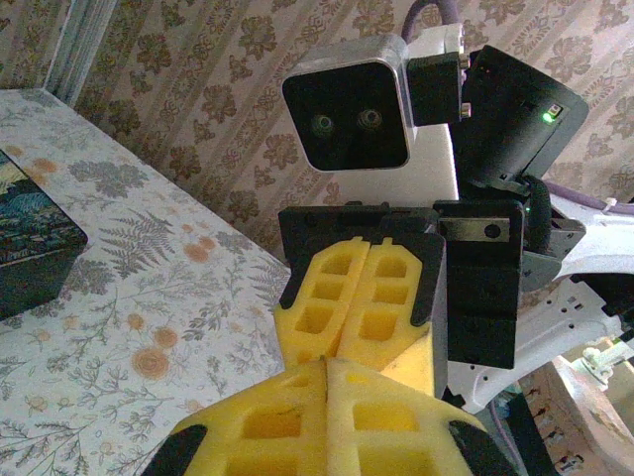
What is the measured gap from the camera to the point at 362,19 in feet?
2.010

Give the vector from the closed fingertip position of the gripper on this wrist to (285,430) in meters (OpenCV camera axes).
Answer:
(-0.008, 0.001, -0.022)

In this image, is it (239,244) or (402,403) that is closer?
(402,403)

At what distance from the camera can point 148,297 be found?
1.579 feet

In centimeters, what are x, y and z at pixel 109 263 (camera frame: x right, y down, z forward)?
(-26.6, 3.1, 48.4)

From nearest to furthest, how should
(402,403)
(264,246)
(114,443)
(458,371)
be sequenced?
(402,403)
(114,443)
(458,371)
(264,246)

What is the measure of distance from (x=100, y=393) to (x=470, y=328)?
356mm

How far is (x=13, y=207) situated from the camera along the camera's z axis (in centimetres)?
34.8

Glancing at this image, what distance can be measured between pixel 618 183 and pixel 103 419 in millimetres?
819

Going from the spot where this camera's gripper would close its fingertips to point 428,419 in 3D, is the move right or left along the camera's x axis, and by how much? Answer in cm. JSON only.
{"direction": "right", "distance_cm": 1.6}

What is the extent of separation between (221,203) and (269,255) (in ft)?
0.497

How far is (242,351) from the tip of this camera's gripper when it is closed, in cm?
44.8

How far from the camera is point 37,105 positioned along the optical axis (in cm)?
63.0

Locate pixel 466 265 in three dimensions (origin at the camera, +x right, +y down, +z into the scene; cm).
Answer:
(5.9, 1.1, 15.5)

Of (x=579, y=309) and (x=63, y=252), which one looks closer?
(x=63, y=252)

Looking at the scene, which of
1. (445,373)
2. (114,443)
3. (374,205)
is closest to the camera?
(445,373)

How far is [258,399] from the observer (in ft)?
0.238

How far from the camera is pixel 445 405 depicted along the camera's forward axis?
6.9 cm

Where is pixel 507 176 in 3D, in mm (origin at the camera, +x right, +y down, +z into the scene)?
(98, -33, 202)

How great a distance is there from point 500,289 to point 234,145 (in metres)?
0.652

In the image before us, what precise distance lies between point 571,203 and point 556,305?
168 mm

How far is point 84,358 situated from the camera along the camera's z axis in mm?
377

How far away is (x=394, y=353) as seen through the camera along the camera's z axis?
103 mm

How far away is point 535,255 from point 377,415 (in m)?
0.205

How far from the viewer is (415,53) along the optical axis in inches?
5.05

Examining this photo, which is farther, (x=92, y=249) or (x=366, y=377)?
(x=92, y=249)

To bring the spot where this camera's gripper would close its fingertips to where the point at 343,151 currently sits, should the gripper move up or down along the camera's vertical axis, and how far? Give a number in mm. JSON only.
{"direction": "up", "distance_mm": 67}
